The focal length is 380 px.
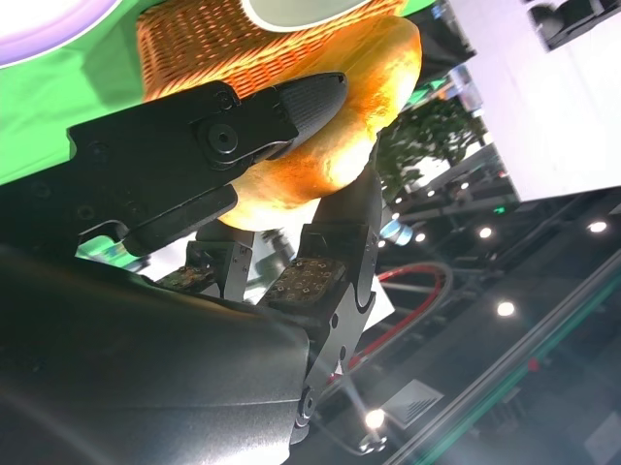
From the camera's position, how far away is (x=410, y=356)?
4130 millimetres

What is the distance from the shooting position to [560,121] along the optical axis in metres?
2.384

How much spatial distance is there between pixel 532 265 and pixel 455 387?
6.125 feet

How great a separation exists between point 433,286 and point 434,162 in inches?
71.46

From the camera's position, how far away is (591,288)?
3.494 metres

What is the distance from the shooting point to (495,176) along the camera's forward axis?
206.38 inches

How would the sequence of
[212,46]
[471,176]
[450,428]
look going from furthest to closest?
1. [471,176]
2. [450,428]
3. [212,46]

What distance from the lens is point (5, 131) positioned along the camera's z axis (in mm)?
347

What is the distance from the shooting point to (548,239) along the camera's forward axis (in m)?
4.615

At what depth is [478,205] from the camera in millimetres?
5413

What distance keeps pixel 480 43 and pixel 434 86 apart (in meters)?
1.659

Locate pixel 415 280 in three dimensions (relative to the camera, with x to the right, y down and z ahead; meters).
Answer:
(1.490, 0.735, 5.648)

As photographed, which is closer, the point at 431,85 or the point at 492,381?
the point at 431,85

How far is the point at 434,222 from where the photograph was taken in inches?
220.39

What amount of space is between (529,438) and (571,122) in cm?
227.3

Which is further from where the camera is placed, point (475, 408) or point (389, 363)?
point (389, 363)

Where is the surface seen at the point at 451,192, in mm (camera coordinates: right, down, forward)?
(1976, -574, 5491)

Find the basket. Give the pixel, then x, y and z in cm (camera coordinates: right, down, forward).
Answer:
(223, 48), at (-7.6, -15.0, 30.6)
